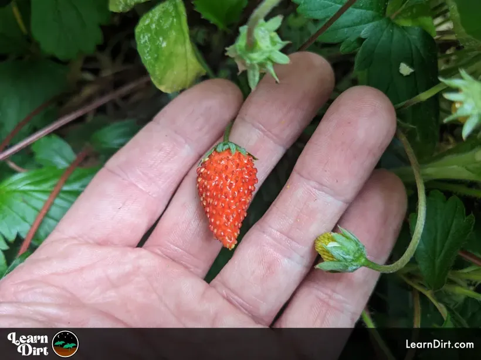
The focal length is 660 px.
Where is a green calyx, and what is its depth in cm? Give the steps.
Location: (259, 50)
Opposite edges: (249, 85), (278, 15)
Size in the image = sqrt((278 - 249)**2 + (85 - 15)**2) = 76 px
Actual size ~ 1.9 cm
Depth = focal length * actual size / size in the image = 660 * 1.9 / 76 = 16.5 cm
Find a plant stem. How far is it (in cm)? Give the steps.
Location: (419, 219)
Opposite edges: (397, 270), (406, 138)
Size in the image = sqrt((406 - 397)**2 + (270 - 138)**2) = 132 px
Actual size ~ 3.8 cm
Depth = focal length * actual size / size in the image = 660 * 3.8 / 132 = 19.0 cm
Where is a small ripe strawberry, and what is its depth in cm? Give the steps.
Location: (226, 189)
Opposite edges: (224, 246), (227, 141)
Size in the image = sqrt((227 - 224)**2 + (246 - 141)**2) = 105 px
Actual size ~ 3.1 cm
Depth = focal length * actual size / size in the image = 660 * 3.1 / 105 = 19.5 cm
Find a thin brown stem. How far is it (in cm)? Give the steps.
Location: (51, 200)
Opposite edges: (17, 256), (86, 148)
Size in the image = sqrt((86 - 17)**2 + (256 - 148)**2) = 128 px
Actual size ~ 4.2 cm
Depth = focal length * actual size / size in the image = 660 * 4.2 / 128 = 21.7 cm
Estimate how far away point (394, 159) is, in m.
0.22
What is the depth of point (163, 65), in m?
0.19
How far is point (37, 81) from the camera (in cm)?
23.7
